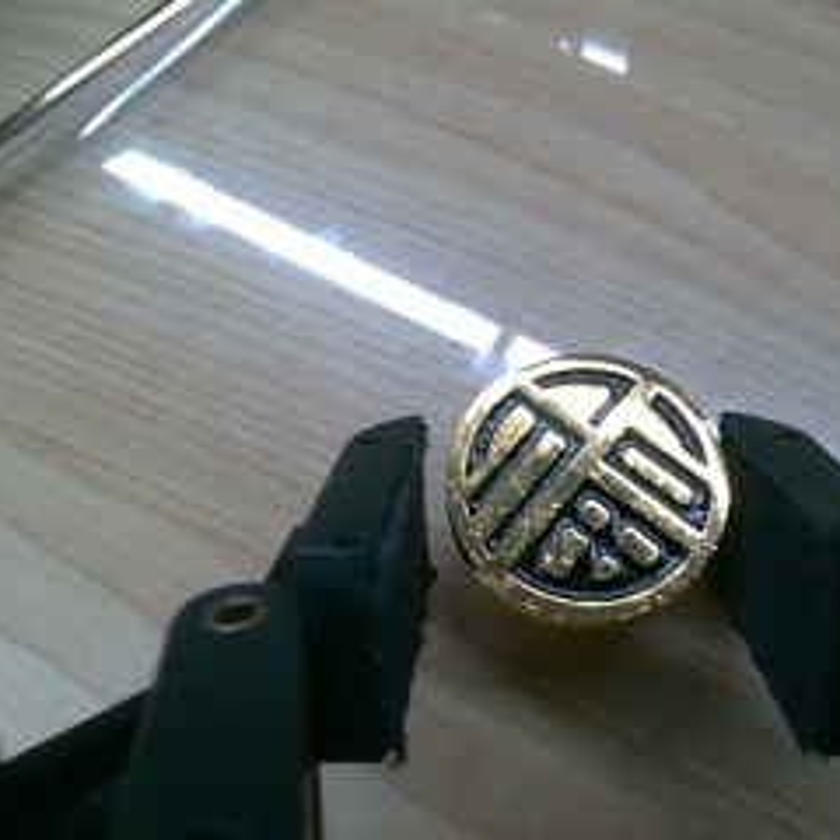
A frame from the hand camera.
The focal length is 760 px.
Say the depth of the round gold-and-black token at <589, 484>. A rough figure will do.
approximately 9 centimeters
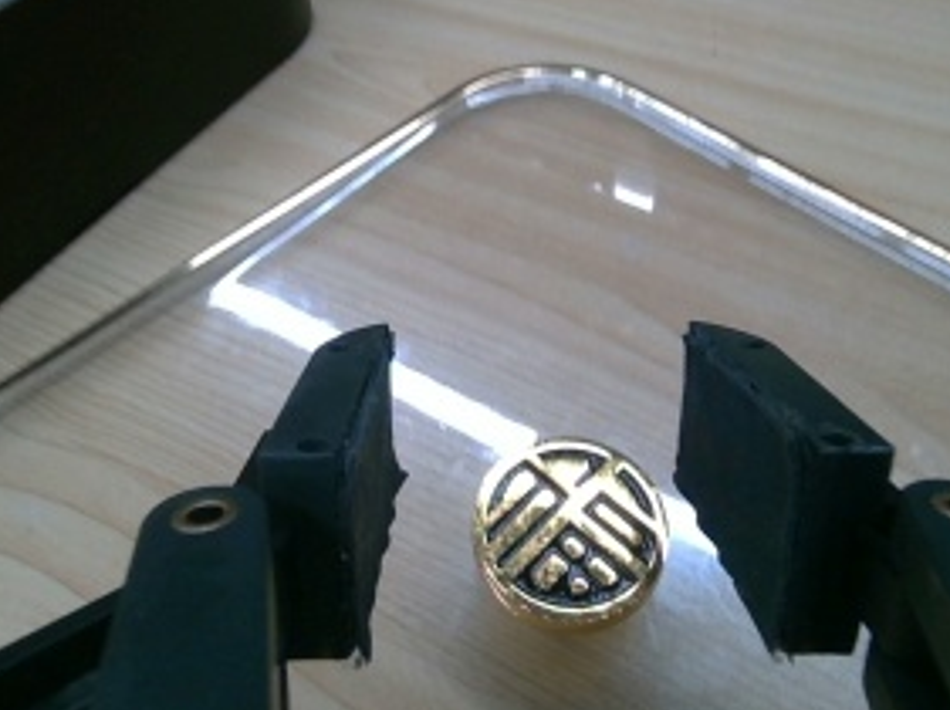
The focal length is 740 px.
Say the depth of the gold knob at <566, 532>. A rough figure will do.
approximately 14 centimeters
